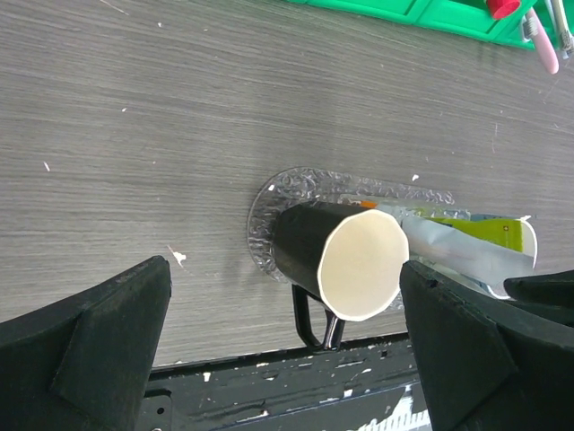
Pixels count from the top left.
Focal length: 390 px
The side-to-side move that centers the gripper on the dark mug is 4 cm right.
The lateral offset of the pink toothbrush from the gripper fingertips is 27 cm right.
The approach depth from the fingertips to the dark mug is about 8 cm.
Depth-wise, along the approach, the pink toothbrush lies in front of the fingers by 34 cm.
